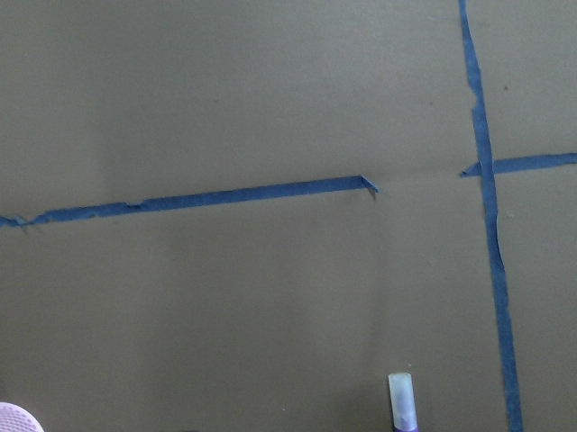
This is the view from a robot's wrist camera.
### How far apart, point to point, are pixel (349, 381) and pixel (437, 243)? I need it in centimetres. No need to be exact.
12cm.

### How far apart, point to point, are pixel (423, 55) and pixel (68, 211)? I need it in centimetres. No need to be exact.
30cm.

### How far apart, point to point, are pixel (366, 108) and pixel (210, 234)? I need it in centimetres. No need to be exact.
15cm.

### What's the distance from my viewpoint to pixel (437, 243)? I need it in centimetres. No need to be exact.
31cm.

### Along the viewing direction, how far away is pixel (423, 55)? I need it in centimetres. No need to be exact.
31cm.

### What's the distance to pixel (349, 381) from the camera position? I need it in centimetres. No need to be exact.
31cm.

